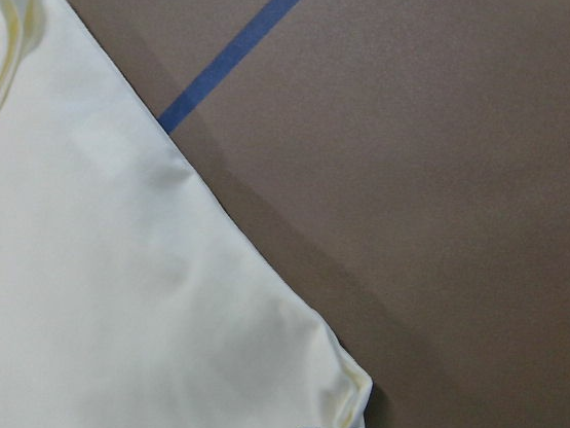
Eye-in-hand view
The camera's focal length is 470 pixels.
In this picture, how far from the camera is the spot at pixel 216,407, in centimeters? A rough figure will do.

19 cm

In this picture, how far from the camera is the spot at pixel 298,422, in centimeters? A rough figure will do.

17 cm

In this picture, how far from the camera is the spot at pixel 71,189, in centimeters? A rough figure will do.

21 cm

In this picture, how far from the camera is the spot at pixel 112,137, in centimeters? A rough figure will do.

20 cm

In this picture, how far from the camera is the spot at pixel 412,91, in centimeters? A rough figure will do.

17 cm

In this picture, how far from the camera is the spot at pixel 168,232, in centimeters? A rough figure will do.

19 cm

